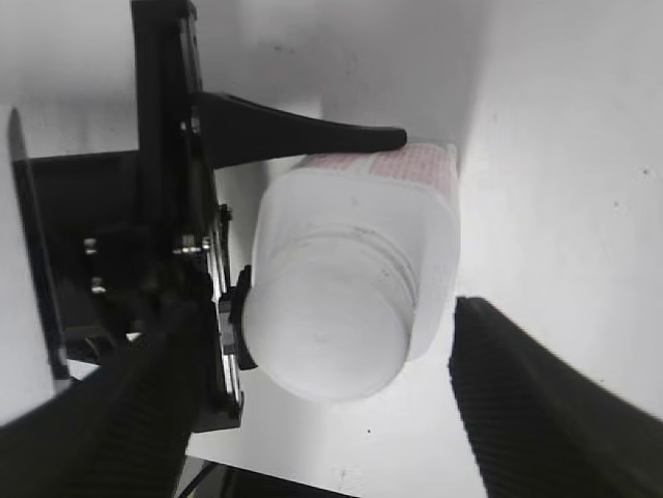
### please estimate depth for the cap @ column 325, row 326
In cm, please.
11.0 cm, roughly.

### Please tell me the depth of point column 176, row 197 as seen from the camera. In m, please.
Approximately 0.157 m.

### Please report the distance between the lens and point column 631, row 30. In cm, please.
It's roughly 18.3 cm from the lens.

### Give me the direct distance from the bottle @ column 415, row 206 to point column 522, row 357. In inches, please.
About 2.0 in, straight-line.

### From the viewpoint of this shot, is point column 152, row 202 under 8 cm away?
no

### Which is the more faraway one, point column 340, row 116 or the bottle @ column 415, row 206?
It would be point column 340, row 116.

